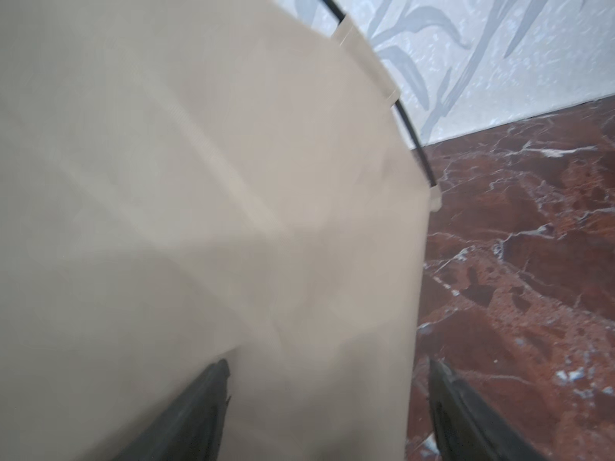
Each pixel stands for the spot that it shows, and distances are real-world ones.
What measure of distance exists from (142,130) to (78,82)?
21 mm

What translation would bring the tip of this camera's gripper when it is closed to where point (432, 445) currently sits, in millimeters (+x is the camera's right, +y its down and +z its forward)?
(80, 89, 78)

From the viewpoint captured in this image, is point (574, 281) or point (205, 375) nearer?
point (205, 375)

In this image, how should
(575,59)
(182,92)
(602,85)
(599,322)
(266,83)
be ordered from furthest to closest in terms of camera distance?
(602,85) > (575,59) > (599,322) > (266,83) > (182,92)

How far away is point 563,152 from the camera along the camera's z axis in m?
0.338

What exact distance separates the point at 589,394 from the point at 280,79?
0.917 feet

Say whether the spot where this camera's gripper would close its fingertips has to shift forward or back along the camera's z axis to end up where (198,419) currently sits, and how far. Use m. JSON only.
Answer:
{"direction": "back", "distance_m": 0.018}

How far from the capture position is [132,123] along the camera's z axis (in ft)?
0.308

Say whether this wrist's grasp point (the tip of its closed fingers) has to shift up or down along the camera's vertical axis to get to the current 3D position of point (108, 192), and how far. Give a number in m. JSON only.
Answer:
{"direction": "up", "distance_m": 0.062}

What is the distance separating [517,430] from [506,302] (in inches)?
3.78

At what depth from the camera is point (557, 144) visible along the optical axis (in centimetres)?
35.3

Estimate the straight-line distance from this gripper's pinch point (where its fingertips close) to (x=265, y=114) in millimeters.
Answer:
108

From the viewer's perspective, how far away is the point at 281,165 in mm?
124

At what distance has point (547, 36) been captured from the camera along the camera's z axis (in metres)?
0.382

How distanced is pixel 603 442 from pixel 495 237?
172 mm

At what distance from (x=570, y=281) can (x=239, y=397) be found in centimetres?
29.5

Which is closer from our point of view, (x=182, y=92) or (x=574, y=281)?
(x=182, y=92)

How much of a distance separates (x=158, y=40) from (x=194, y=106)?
2.4 centimetres

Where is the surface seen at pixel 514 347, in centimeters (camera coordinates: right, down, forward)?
(16.9, 8.9, 19.8)

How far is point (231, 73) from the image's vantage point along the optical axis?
0.378 ft

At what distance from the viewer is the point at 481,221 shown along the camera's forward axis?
293 millimetres

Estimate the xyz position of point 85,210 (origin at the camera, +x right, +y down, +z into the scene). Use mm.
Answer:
(-69, -6, 86)

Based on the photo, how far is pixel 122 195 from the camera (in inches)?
3.57

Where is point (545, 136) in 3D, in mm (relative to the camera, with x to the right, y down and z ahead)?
(365, -135, 370)

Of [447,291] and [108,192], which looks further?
[447,291]

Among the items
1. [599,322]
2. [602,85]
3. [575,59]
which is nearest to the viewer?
[599,322]

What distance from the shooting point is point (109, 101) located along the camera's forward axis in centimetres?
9.1
